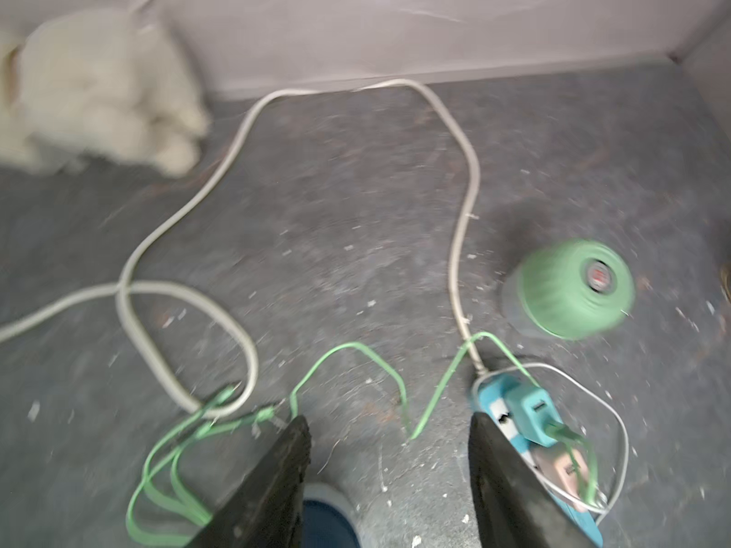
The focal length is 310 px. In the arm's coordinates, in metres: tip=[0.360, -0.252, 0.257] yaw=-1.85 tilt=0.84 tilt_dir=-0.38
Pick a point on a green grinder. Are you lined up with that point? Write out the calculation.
Green grinder: at (568, 292)
Where the gripper would land, going straight down: (363, 402)
Gap right in the picture ≈ 0.172 m
Gap up in the picture ≈ 0.086 m
Picture right, in the arm's axes = (cos(yaw), sin(yaw)) = (cos(-1.85), sin(-1.85)) = (-0.276, -0.961)
Picture up, in the arm's axes = (-sin(yaw), cos(yaw)) = (0.961, -0.276)
Move = gap right × picture right + gap up × picture up = 0.172 × (-0.276, -0.961) + 0.086 × (0.961, -0.276) = (0.035, -0.189) m
Target = tip + move = (0.360, -0.252) + (0.035, -0.189) = (0.395, -0.441) m
Distance to move = √(0.035² + (-0.189)²) = 0.192 m
Lined up (within 0.02 m)? 0.192 ≥ 0.02, so no
